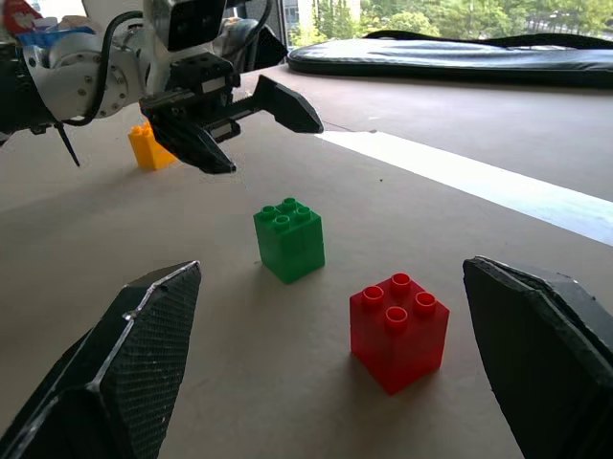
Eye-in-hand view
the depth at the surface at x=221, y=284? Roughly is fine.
10 in
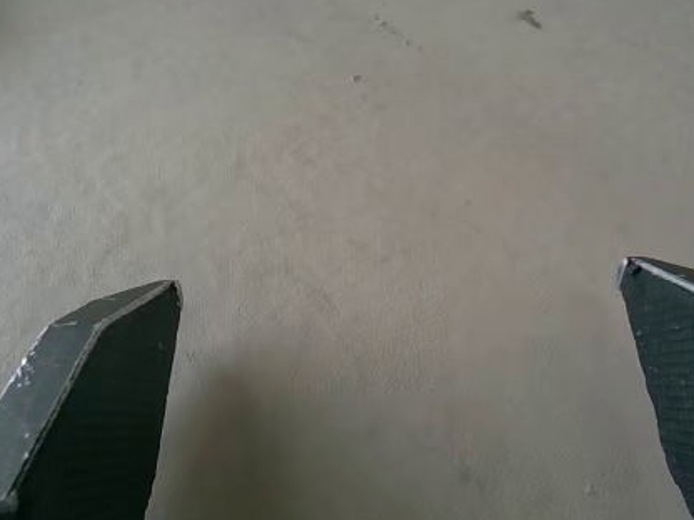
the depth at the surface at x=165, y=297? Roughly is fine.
4 in
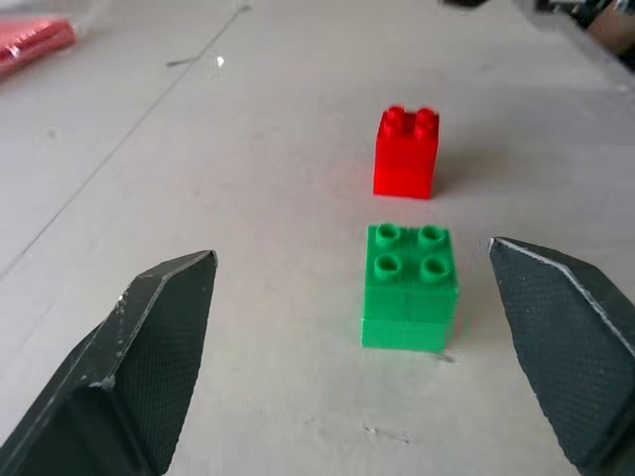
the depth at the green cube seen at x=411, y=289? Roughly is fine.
5 in
